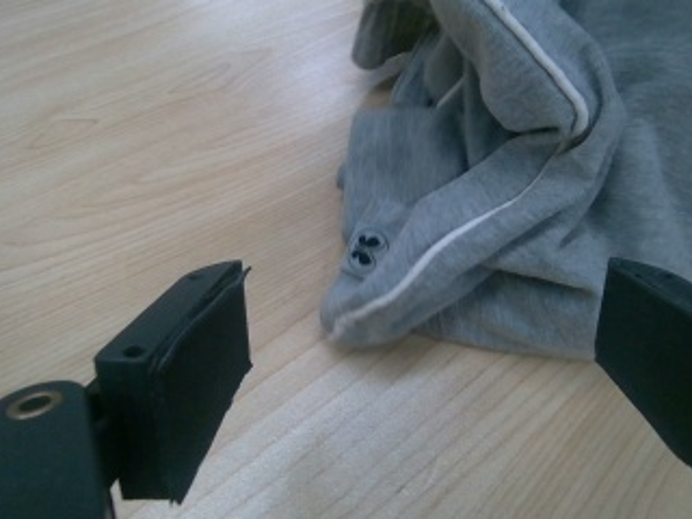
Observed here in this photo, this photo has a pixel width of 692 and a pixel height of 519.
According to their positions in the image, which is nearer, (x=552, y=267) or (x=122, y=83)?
(x=552, y=267)

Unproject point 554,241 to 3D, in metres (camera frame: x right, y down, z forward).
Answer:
(0.069, -0.006, 0.152)

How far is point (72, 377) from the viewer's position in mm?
166

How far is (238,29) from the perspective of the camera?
0.279 metres

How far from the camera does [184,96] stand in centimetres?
24.6

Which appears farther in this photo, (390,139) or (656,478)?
(390,139)

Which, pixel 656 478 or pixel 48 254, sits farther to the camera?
pixel 48 254

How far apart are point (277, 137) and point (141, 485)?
184mm

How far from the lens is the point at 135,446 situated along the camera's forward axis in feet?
0.221

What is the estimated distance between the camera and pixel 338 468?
14.7 cm

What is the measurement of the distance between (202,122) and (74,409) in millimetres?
196

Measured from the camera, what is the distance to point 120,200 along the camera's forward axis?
8.22 inches

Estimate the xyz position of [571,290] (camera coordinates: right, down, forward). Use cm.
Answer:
(7.8, 1.1, 15.7)

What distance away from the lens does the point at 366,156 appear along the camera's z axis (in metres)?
0.196

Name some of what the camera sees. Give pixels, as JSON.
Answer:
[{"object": "garment", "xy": [589, 206]}]

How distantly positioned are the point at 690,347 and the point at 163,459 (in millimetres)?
81

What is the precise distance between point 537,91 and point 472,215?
0.043 metres

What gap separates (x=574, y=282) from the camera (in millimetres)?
150
